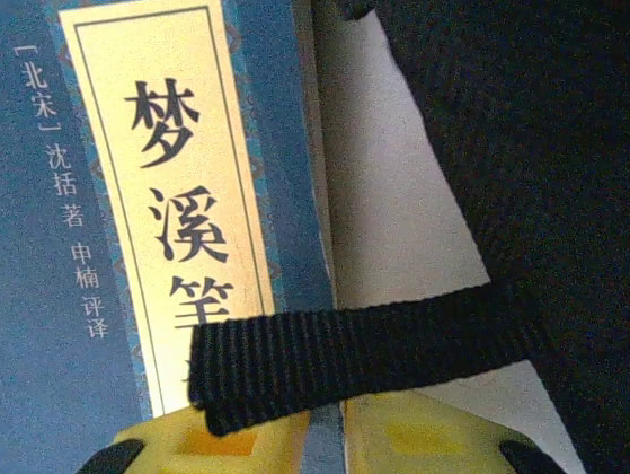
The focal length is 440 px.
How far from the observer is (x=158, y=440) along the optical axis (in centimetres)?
6.4

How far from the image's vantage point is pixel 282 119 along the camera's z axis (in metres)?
0.080

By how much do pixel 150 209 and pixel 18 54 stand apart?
39 mm

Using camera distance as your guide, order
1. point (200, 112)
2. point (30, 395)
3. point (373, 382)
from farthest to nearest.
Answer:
1. point (30, 395)
2. point (200, 112)
3. point (373, 382)

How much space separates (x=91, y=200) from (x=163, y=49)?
36 millimetres

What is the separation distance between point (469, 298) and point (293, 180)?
0.038 m

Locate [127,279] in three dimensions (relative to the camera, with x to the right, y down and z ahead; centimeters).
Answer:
(-4.2, 0.9, 9.9)

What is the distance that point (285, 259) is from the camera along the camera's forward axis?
0.089 metres

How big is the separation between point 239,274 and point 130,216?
2.6cm

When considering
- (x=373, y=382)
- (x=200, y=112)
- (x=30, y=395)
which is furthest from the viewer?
(x=30, y=395)

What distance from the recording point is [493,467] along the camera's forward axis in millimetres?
58

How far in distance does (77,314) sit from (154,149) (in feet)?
0.154

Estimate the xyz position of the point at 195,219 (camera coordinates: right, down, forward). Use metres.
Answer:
(-0.024, -0.004, 0.090)

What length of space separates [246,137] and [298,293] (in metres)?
0.033

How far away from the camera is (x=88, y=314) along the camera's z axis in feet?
0.341

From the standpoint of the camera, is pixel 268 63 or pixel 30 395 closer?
pixel 268 63

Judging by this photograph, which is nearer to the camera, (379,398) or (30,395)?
(379,398)

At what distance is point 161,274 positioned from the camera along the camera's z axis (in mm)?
97

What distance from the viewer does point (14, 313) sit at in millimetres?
106

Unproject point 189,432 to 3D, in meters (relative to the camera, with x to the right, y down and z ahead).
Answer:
(-0.019, 0.030, 0.069)

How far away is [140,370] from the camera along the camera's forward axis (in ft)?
0.351

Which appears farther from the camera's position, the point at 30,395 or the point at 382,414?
the point at 30,395

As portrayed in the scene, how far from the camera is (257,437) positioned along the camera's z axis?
0.066 metres
